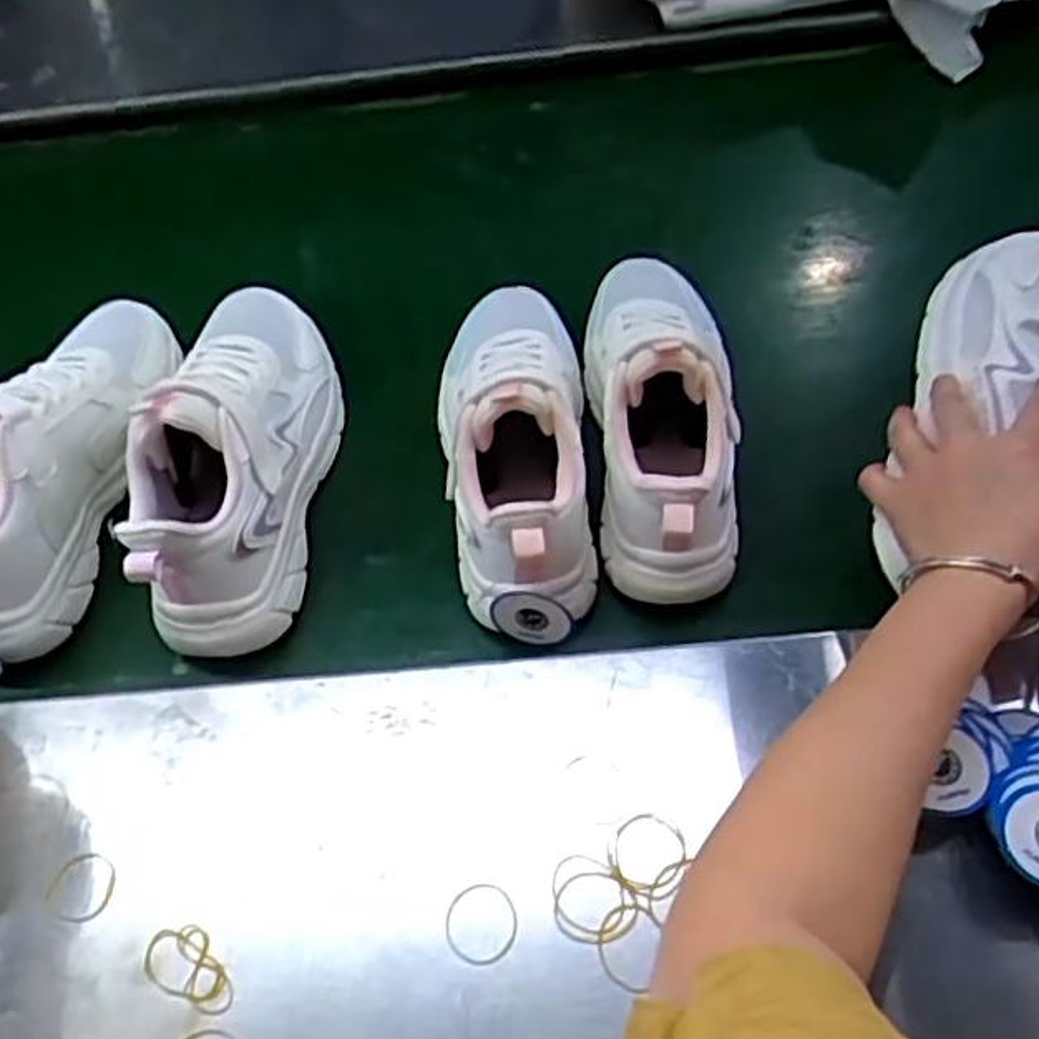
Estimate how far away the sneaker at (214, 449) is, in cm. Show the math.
Edge pixels: (268, 288), (181, 656)
True span parallel to the image plane ≈ 24.0 cm
Span in pixels = √((268 − 181)² + (656 − 288)²) = 378 px
Focal length ≈ 970 px
Distance from the camera = focal length × true span / span in pixels = 970 × 24.0 / 378 = 61.6 cm
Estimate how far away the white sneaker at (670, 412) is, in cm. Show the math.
Edge pixels: (646, 257), (679, 607)
True span parallel to the image plane ≈ 21.4 cm
Span in pixels = √((679 − 646)² + (607 − 257)²) = 352 px
Distance from the camera = focal length × true span / span in pixels = 970 × 21.4 / 352 = 59.0 cm
